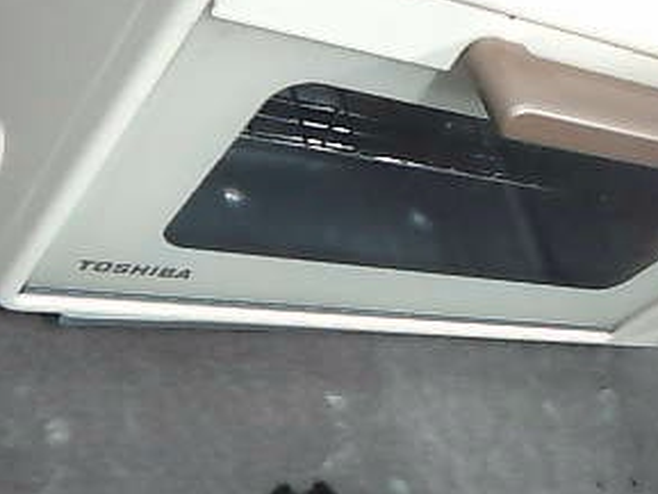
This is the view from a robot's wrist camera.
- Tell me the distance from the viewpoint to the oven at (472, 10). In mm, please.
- Somewhere near 266 millimeters.
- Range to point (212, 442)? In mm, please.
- 392 millimeters, roughly.
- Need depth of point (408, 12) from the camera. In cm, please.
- It's roughly 26.1 centimeters from the lens.
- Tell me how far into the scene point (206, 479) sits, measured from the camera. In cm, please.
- Around 38.1 centimeters.
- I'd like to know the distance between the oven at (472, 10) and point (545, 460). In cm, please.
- roughly 27.7 centimeters
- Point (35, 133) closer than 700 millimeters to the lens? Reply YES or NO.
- YES.
